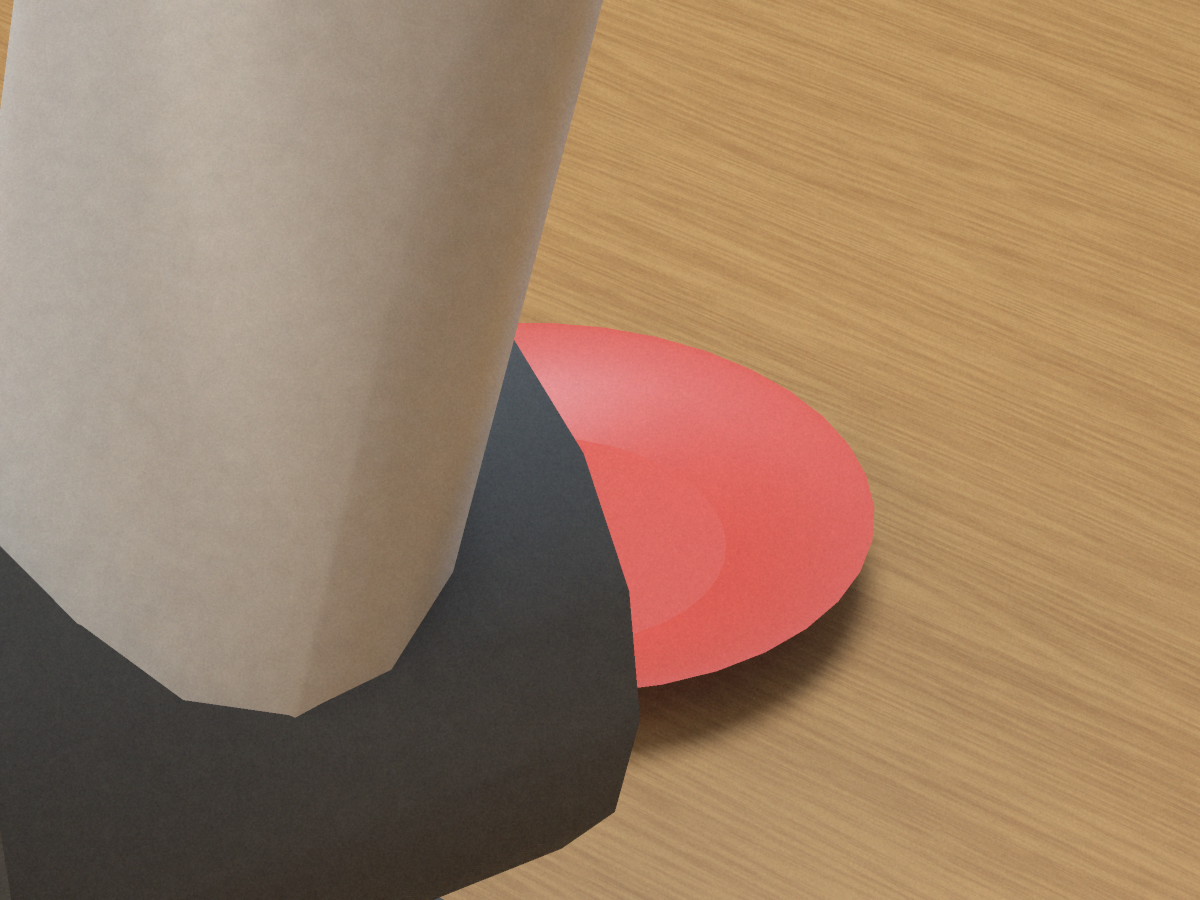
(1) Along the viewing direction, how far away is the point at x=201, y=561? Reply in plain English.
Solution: 0.58m, roughly.
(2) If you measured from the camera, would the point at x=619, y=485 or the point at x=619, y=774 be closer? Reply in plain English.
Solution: Going with the point at x=619, y=774.
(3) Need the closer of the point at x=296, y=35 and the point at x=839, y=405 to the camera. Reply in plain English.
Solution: The point at x=296, y=35 is in front.
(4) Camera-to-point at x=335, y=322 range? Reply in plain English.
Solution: I'd say 0.55m.
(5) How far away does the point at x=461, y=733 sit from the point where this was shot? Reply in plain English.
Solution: I'd say 0.63m.
